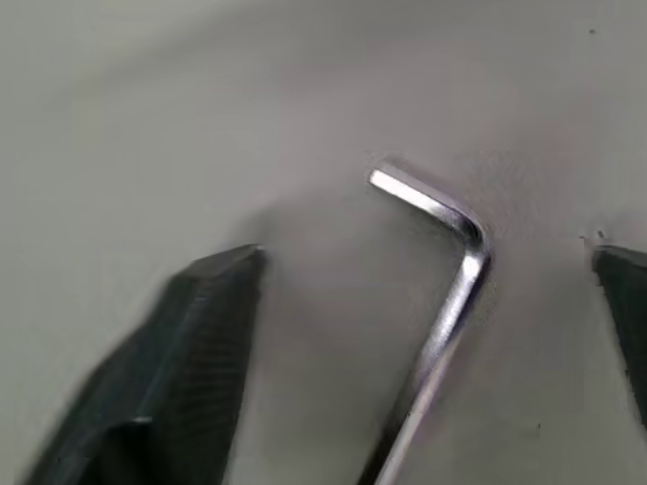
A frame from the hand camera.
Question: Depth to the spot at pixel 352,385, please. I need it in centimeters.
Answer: Looks like 10.0 cm.

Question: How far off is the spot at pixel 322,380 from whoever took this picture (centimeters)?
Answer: 10.1 cm, roughly.

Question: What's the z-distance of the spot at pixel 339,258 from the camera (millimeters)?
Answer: Close to 104 mm.

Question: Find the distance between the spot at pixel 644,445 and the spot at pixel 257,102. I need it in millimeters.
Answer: It comes to 92 mm.

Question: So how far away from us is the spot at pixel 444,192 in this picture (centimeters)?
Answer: Maybe 10.2 cm.

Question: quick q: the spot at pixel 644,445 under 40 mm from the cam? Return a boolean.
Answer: False

